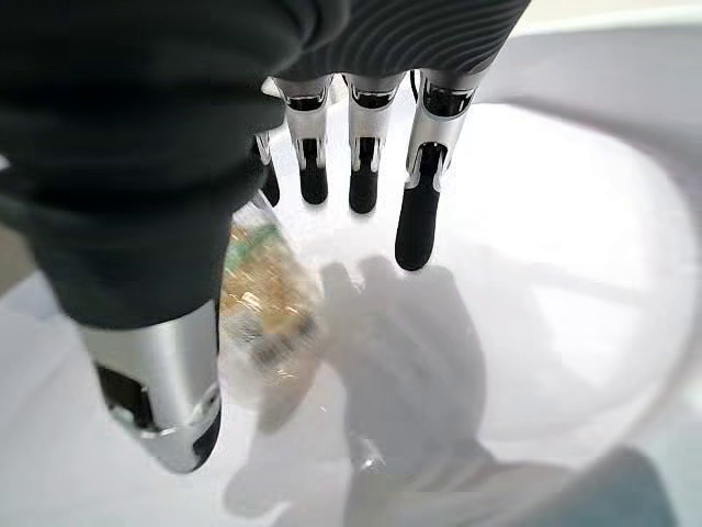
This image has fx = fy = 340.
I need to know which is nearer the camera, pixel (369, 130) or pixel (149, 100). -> Pixel (149, 100)
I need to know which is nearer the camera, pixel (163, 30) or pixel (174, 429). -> Pixel (163, 30)
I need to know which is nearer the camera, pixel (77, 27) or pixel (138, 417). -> Pixel (77, 27)
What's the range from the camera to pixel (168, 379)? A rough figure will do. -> ~61 mm
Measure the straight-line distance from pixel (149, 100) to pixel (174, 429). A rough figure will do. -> ~60 mm
